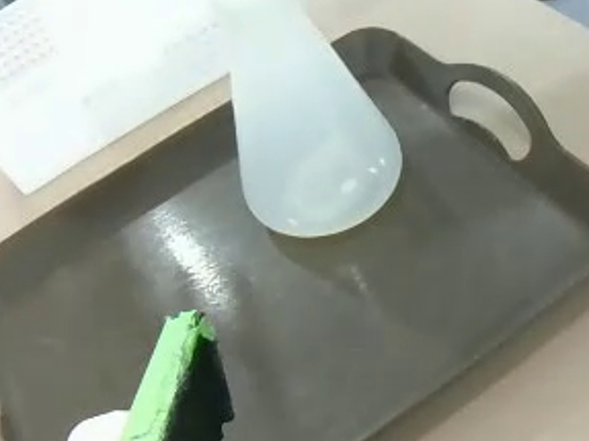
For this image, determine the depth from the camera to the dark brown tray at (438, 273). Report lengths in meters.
0.423
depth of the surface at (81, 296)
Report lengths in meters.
0.500
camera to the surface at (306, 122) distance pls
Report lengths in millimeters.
408
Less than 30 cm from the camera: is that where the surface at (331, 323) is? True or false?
false
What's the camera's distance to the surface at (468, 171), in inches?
18.4
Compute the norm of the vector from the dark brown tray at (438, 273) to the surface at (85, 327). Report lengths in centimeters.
23.2
